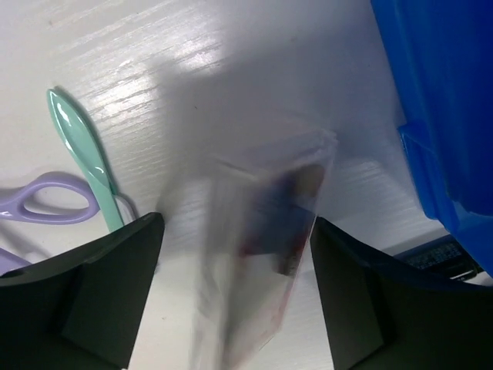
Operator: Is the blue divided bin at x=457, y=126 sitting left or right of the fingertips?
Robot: right
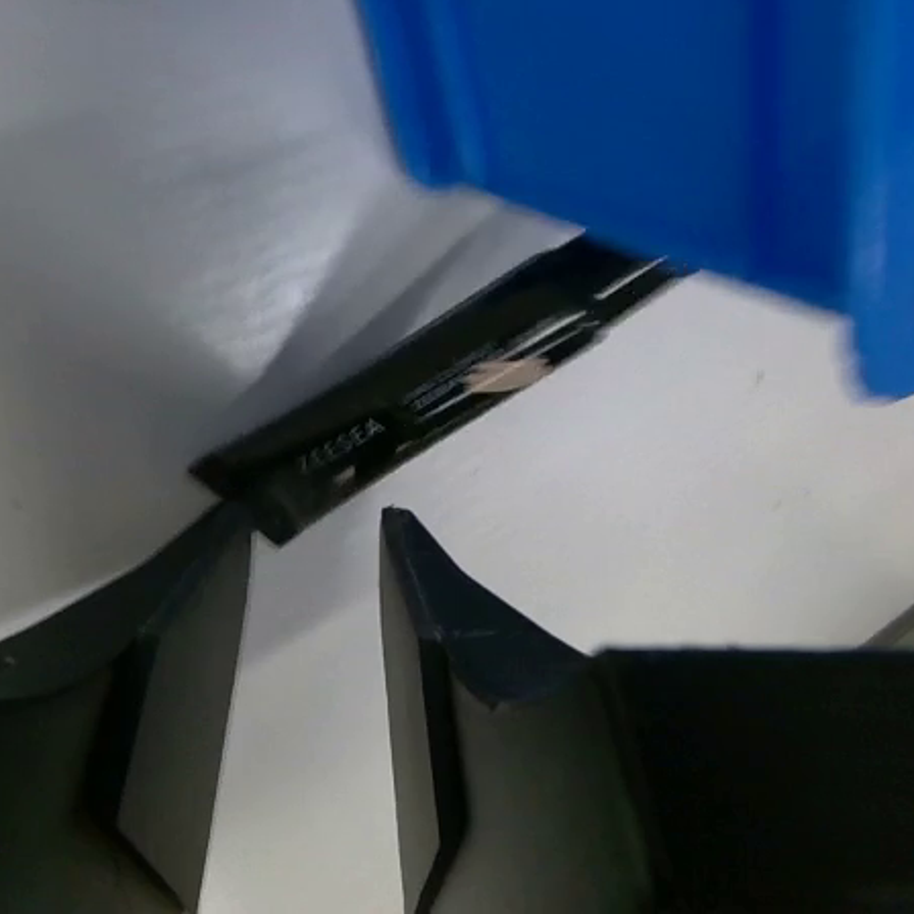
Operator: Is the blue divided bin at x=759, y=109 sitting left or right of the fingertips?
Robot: right
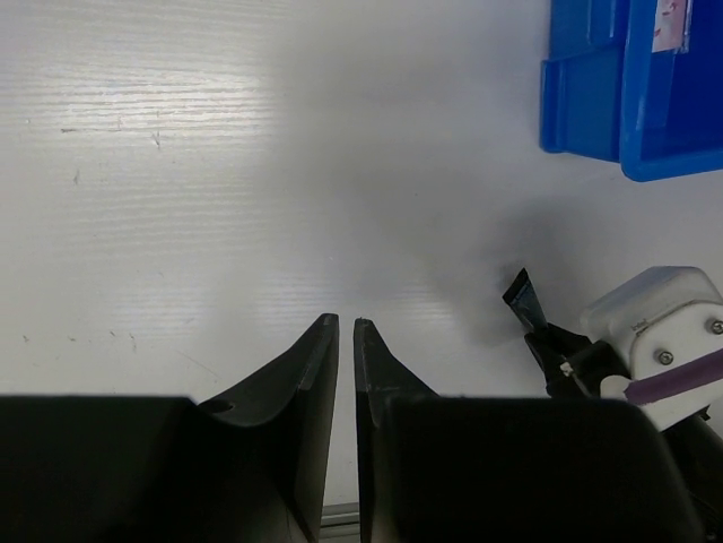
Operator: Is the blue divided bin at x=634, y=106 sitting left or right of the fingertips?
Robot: right
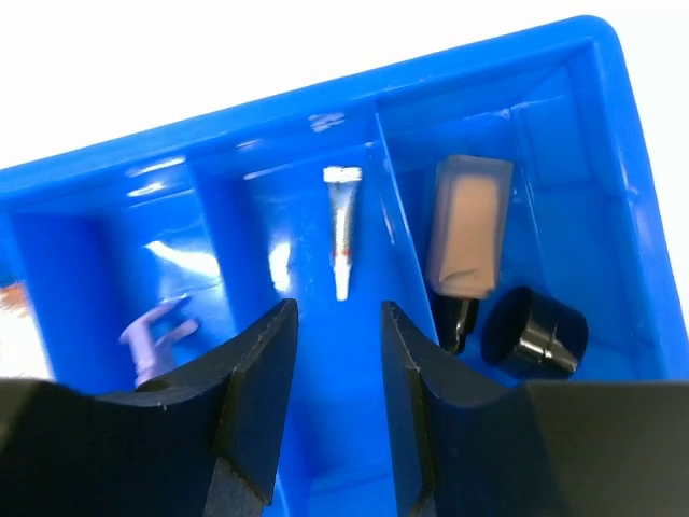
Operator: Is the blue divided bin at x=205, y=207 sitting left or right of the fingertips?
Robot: left
